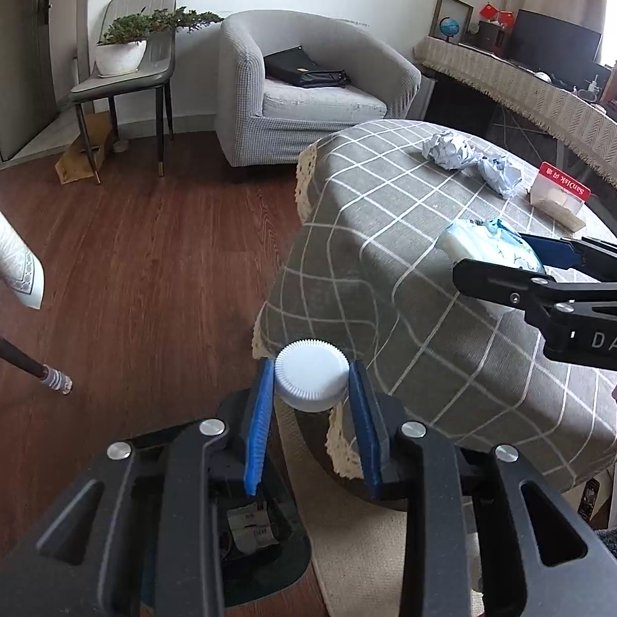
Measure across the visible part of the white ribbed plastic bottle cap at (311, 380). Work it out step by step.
Physical span ≈ 3.0 cm
Endpoints: (311, 339), (311, 412)
Apparent span = 412 - 339 = 73 px
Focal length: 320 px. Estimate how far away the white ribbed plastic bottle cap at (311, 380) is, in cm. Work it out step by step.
Depth = focal length * physical span / apparent span = 320 * 3.0 / 73 = 13.2 cm
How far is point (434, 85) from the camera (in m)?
1.269
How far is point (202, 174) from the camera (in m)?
1.178
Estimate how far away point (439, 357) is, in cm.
15.9
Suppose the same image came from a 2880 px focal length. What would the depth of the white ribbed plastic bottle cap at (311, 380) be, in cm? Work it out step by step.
Depth = focal length * physical span / apparent span = 2880 * 3.0 / 73 = 118.4 cm
